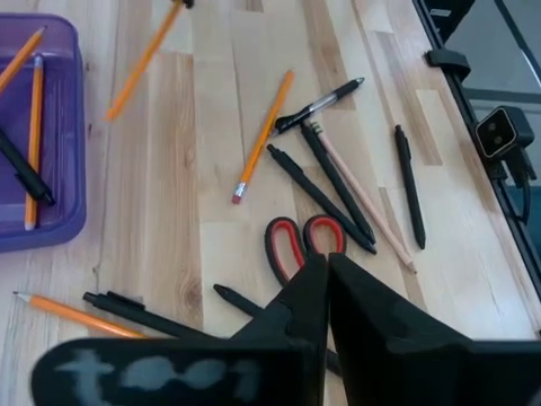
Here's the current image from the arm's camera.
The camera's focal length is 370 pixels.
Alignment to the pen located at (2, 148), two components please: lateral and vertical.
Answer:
Left: 24.8 centimetres, up: 0.0 centimetres
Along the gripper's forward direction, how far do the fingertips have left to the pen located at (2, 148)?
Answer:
19.2 centimetres
